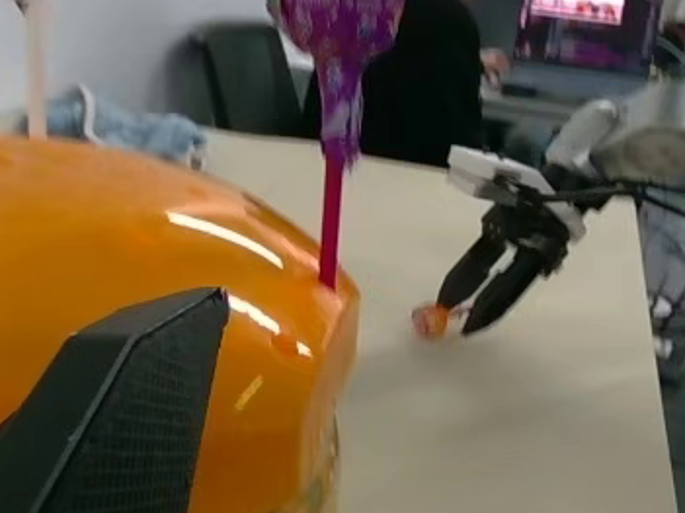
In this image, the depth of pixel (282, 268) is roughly 0.178 meters.
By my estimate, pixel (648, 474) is 0.432 meters from the camera.
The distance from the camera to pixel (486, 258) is 0.530 meters.
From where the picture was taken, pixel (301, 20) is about 0.176 meters away.
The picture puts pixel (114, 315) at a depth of 0.088 meters.
